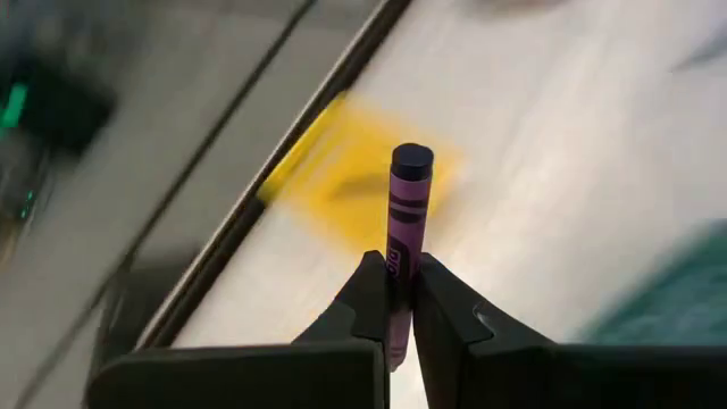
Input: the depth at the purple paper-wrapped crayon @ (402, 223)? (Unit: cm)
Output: Approx. 8.3 cm.
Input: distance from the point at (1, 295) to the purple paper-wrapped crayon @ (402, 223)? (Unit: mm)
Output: Approx. 2483 mm.
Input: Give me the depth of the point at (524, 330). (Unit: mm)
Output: Approx. 63 mm.
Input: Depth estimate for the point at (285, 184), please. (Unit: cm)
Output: Approx. 37.9 cm.
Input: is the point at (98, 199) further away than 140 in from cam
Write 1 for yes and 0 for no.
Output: 0
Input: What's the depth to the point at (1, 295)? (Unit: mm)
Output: Approx. 1767 mm.
